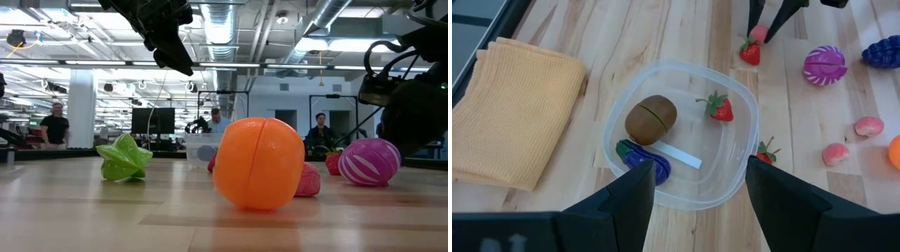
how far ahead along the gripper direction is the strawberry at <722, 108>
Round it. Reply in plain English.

The gripper's remaining advance to be level with the strawberry at <722, 108> is 19 cm.

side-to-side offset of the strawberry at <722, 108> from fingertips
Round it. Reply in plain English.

Relative to the jaws, the side-to-side position of the strawberry at <722, 108> is 4 cm to the right.

